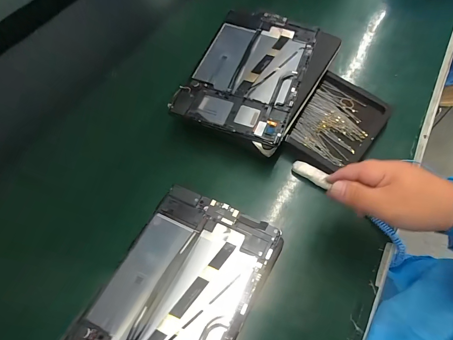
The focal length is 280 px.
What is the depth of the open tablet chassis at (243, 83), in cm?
40.0
